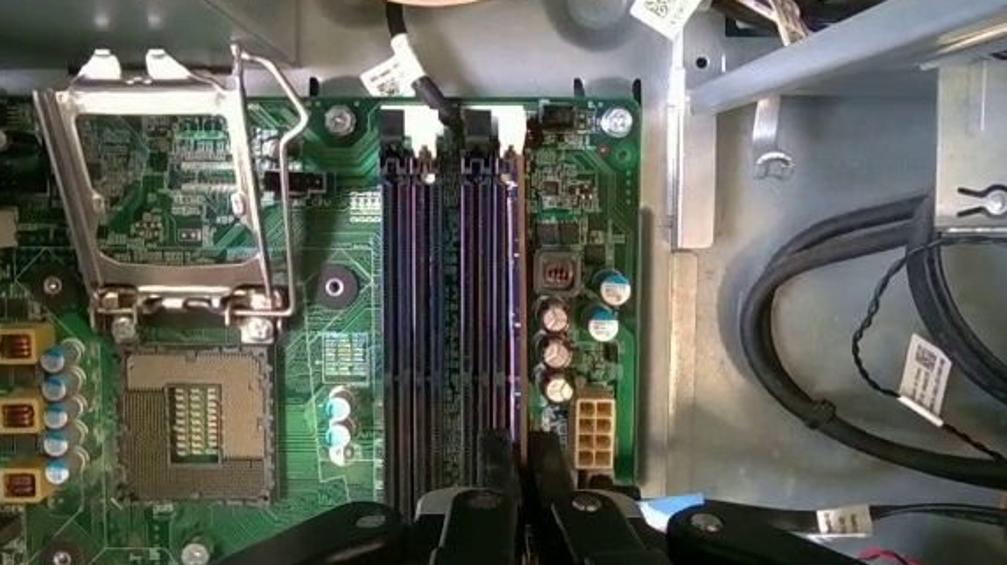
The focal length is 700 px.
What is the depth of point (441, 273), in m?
0.178
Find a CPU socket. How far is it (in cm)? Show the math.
Location: (192, 425)
Edges: (120, 424), (271, 424)
Size in the image = 271 - 120 = 151 px
Real size ≈ 4.0 cm
Distance from the camera = focal length × real size / size in the image = 700 × 4.0 / 151 = 18.5 cm
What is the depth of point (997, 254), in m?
0.197
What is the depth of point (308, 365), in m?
0.184
